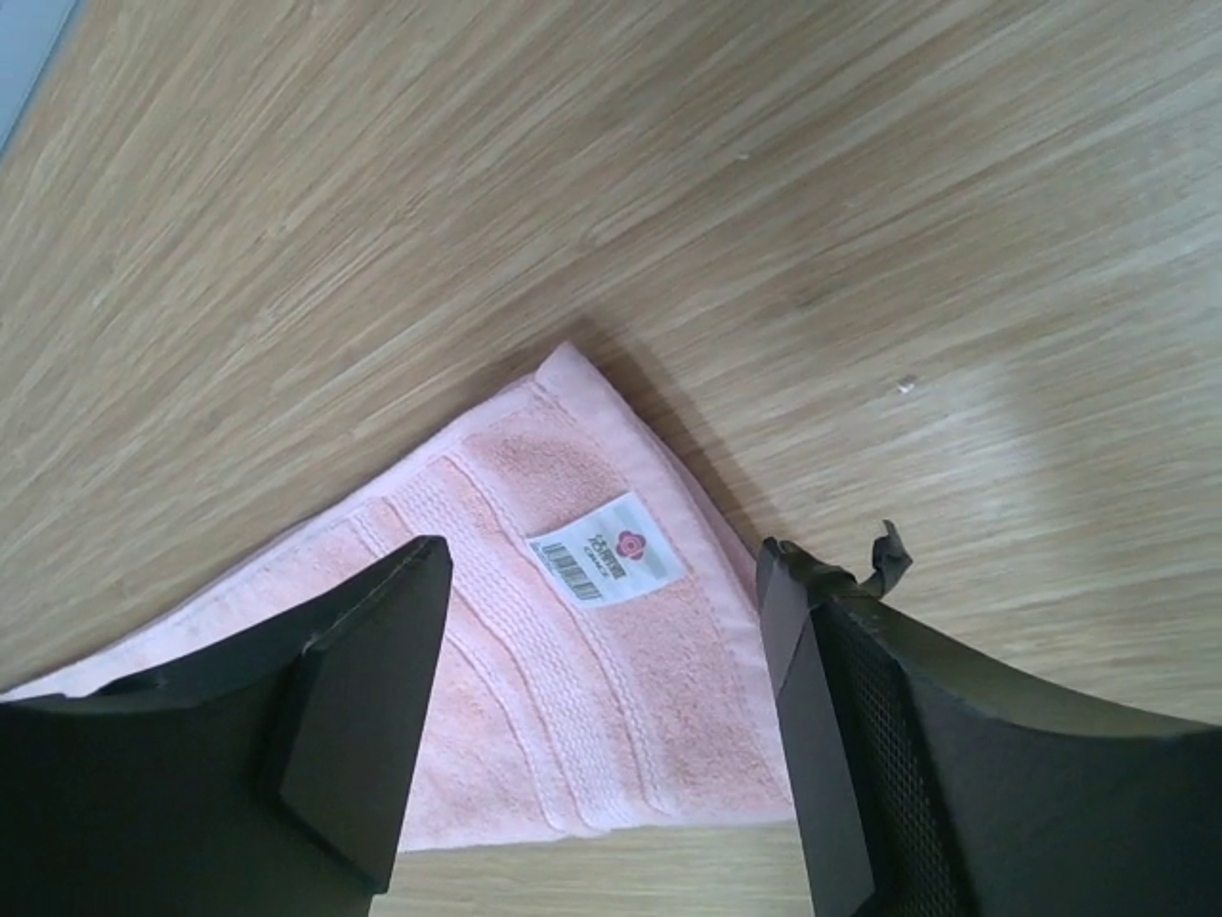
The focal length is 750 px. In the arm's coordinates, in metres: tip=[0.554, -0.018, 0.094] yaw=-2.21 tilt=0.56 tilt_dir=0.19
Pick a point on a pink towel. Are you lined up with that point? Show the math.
Pink towel: pixel (600, 705)
Spot straight below the gripper: (712, 409)
Gap right in the picture ~ -0.033 m
Gap up in the picture ~ -0.128 m
Picture right, in the arm's axes = (cos(yaw), sin(yaw)) = (cos(-2.21), sin(-2.21)) = (-0.597, -0.803)
Picture up, in the arm's axes = (-sin(yaw), cos(yaw)) = (0.803, -0.597)
Move = gap right * picture right + gap up * picture up = -0.033 * (-0.597, -0.803) + (-0.128) * (0.803, -0.597) = (-0.083, 0.103) m
Goal = tip + move = (0.554, -0.018) + (-0.083, 0.103) = (0.471, 0.085) m
Length of the move = sqrt((-0.083)**2 + 0.103**2) = 0.132 m
Lined up (within 0.02 m)? 0.132 >= 0.02, so no
